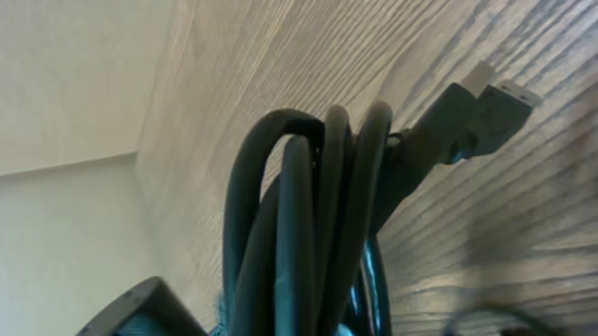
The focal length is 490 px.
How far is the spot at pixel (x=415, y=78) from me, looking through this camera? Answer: 10.5 inches
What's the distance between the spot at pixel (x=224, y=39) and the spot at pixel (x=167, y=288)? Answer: 11.7 inches
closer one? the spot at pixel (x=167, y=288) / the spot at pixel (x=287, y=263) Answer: The spot at pixel (x=287, y=263)
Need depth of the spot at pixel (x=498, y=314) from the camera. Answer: 9.9 inches
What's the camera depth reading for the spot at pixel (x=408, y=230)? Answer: 11.7 inches
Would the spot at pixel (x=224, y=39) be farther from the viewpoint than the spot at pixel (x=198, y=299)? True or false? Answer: False
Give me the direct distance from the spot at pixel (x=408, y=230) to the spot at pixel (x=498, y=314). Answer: 2.7 inches
